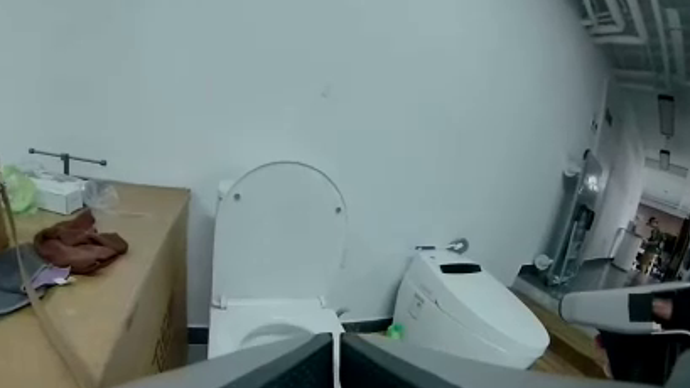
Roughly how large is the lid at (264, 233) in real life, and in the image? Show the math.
Physical size ≈ 35.0 cm
Edge pixels: (215, 233), (345, 233)
Size in pixels = 345 - 215 = 130 px
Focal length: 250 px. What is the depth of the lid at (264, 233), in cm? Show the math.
Depth = focal length * physical size / size in pixels = 250 * 35.0 / 130 = 67.3 cm
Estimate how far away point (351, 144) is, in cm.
90.8
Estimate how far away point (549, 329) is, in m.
1.268
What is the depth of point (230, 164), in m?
0.776
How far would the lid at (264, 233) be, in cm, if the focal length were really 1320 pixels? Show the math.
Depth = focal length * physical size / size in pixels = 1320 * 35.0 / 130 = 355.4 cm
